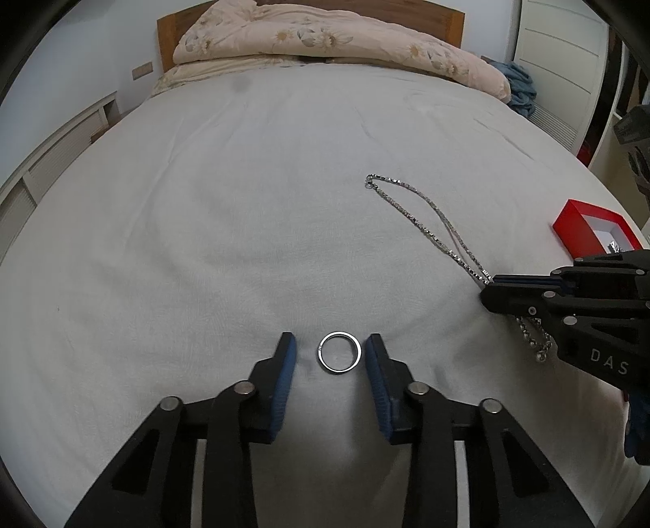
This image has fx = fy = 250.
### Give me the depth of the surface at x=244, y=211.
7.0 in

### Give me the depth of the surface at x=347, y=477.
3.3 in

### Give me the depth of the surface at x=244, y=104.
14.5 in

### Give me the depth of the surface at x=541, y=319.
3.6 in

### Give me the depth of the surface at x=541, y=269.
6.1 in

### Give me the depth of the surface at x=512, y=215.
7.6 in

